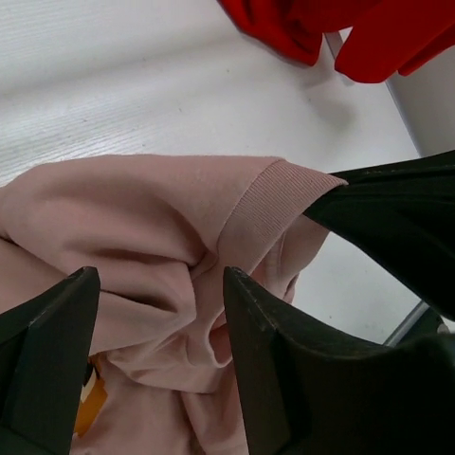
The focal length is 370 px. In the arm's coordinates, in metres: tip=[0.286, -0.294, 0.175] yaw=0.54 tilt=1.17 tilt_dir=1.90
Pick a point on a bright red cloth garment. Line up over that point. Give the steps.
Bright red cloth garment: pixel (396, 35)
Going straight down, the gripper lands at: (136, 279)
Error right in the picture ≈ 0.278 m
Error up in the picture ≈ 0.256 m
Picture right, in the arm's axes = (cos(yaw), sin(yaw)) = (cos(0.54), sin(0.54)) = (0.858, 0.514)
Picture up, in the arm's axes = (-sin(yaw), cos(yaw)) = (-0.514, 0.858)
Move = error right × picture right + error up × picture up = 0.278 × (0.858, 0.514) + 0.256 × (-0.514, 0.858) = (0.107, 0.363) m
New position = tip + move = (0.286, -0.294) + (0.107, 0.363) = (0.393, 0.069) m
Length of the move = √(0.107² + 0.363²) = 0.378 m
Lined up before the move (within 0.02 m)? 0.378 ≥ 0.02, so no
